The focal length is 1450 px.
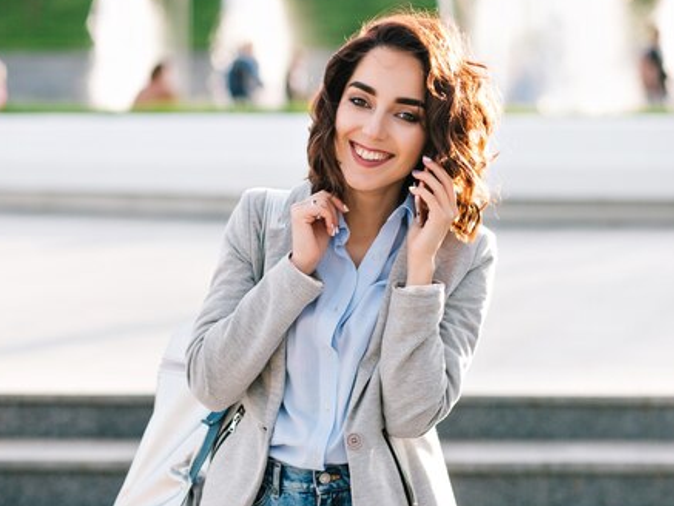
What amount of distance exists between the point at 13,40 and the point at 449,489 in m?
35.9

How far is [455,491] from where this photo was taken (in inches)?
196

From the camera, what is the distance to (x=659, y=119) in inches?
459

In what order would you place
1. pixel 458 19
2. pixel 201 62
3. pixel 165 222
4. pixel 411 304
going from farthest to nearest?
1. pixel 201 62
2. pixel 458 19
3. pixel 165 222
4. pixel 411 304

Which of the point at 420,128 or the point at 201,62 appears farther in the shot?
the point at 201,62

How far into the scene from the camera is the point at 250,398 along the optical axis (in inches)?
112

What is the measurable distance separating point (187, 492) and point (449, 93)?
98cm

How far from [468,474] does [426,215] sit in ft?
7.57

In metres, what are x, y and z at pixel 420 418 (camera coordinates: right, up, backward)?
(0.16, -0.32, -2.78)

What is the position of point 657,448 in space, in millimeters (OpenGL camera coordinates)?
(1149, -698, -5179)

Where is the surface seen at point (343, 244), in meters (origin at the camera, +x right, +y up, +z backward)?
(0.01, 0.02, -2.88)

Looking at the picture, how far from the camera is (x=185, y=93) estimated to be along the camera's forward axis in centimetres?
2707

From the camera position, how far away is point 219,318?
2.85 m

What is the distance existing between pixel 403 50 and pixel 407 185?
30cm

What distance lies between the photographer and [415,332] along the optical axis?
2.74 m

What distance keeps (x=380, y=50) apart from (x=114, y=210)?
9.20 metres

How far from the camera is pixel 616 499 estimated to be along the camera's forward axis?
5.02 m

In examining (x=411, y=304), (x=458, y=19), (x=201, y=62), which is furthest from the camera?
(x=201, y=62)

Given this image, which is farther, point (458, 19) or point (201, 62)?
point (201, 62)

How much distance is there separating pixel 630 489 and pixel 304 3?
3521cm

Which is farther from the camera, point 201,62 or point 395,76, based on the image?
point 201,62

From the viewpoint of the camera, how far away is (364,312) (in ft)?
9.34

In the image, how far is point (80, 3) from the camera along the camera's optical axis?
131ft
